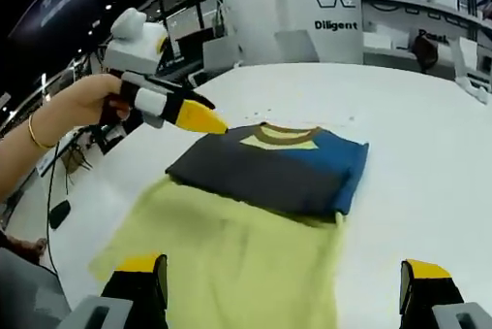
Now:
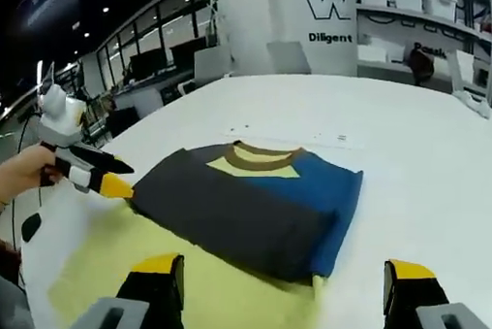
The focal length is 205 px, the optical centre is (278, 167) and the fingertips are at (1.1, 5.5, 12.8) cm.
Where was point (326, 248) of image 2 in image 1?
[343, 194]
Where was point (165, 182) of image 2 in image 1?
[203, 157]
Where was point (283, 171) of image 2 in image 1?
[305, 144]
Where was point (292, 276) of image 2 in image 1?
[319, 215]
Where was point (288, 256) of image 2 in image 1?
[315, 201]
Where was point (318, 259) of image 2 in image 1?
[338, 201]
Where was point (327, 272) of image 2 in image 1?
[346, 209]
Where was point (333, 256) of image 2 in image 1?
[349, 199]
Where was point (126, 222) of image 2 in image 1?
[169, 193]
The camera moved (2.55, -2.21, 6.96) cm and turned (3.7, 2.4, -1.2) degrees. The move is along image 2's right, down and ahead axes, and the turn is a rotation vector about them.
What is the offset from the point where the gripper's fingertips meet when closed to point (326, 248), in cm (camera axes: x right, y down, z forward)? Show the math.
Match in image 1: (343, 194)
Lens distortion: too large to triangulate
Estimated depth ≈ 16.5 cm
Right of the camera ≈ 4.2 cm
Down from the camera ≈ 7.1 cm
Offset = (right, down, depth) − fingertips = (4.2, 7.1, 16.5) − (1.1, 5.5, 12.8) = (3.1, 1.6, 3.7) cm
Between the fingers? no
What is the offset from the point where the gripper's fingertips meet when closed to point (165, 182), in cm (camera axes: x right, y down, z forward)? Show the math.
Match in image 1: (203, 157)
Lens distortion: too large to triangulate
Estimated depth ≈ 29.0 cm
Right of the camera ≈ -18.1 cm
Down from the camera ≈ 2.5 cm
Offset = (right, down, depth) − fingertips = (-18.1, 2.5, 29.0) − (1.1, 5.5, 12.8) = (-19.2, -3.0, 16.2) cm
Between the fingers? no
